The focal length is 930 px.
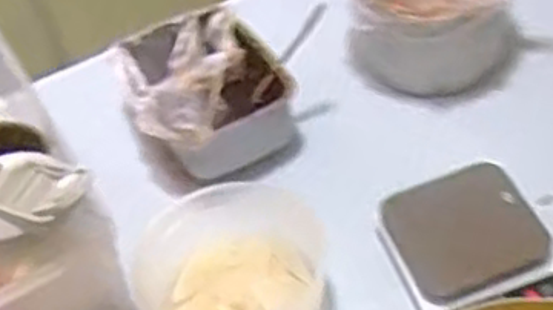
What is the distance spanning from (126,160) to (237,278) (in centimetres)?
24.1

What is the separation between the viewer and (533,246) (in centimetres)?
77.3

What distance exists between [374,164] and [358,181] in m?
0.029

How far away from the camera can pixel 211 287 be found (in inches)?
31.77

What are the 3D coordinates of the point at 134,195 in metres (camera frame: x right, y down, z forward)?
(-0.146, 0.044, 0.993)

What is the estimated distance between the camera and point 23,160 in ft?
2.400

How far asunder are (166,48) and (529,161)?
1.233 ft

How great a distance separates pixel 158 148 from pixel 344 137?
0.601ft

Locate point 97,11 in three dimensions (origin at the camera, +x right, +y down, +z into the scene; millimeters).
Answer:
(-378, -305, 2081)

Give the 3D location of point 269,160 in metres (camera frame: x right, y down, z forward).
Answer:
(-0.006, 0.006, 0.919)

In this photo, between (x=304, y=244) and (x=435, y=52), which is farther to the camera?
(x=435, y=52)

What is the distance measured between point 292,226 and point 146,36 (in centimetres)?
27.1

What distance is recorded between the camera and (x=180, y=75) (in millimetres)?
891

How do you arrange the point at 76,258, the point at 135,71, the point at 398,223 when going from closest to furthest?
the point at 76,258 → the point at 398,223 → the point at 135,71

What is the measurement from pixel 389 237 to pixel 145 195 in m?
0.298

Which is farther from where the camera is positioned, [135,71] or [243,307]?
[135,71]

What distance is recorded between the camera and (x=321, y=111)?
98.3 centimetres

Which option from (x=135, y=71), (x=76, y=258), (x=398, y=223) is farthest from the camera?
(x=135, y=71)

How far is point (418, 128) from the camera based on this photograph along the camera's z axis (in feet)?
3.071

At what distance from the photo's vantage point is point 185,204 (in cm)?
80.9

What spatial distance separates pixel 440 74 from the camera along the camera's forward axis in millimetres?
939

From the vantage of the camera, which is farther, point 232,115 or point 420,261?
point 232,115

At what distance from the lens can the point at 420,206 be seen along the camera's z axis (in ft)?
2.683
